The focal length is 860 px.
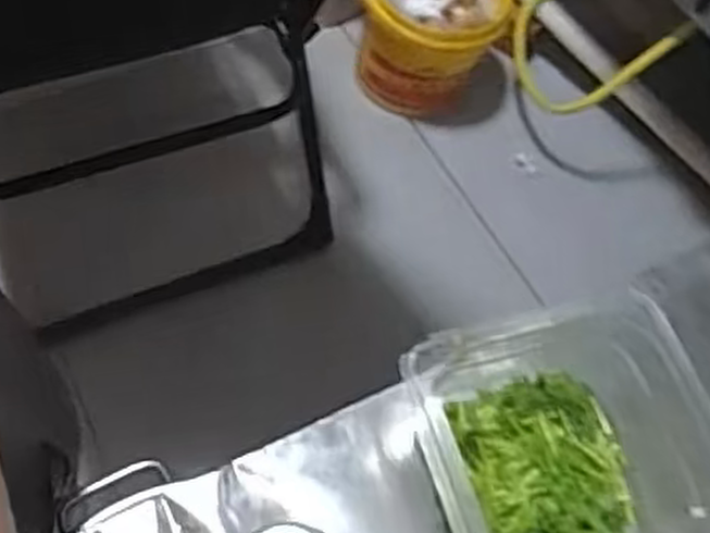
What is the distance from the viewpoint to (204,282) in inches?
60.84

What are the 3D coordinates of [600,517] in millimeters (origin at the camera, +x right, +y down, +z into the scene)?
(154, 158, 615)

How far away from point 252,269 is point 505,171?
0.612 metres

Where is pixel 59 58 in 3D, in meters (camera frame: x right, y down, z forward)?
(-0.407, -0.286, 1.116)

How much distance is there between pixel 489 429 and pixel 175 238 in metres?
0.974

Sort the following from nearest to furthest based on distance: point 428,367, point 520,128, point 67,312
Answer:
point 428,367, point 67,312, point 520,128

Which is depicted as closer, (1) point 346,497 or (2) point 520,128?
(1) point 346,497

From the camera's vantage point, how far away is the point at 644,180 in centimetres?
188.8

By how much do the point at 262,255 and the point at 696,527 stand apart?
1054 mm

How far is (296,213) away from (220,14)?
46.0 cm

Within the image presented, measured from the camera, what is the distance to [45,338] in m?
1.418

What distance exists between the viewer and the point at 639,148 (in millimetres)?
1906

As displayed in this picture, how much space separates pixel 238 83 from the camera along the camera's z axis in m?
1.743

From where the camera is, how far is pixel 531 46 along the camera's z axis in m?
1.947

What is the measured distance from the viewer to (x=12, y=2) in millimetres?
993

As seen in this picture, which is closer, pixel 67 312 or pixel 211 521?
pixel 211 521

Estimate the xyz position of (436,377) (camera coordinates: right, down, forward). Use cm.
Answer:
(5.4, 7.6, 63.3)

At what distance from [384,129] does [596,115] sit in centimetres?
45.3

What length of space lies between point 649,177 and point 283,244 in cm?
82.3

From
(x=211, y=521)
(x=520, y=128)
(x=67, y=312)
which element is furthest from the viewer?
(x=520, y=128)

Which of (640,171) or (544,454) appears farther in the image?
(640,171)

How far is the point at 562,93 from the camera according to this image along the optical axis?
1958 mm

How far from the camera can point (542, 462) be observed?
0.616 m
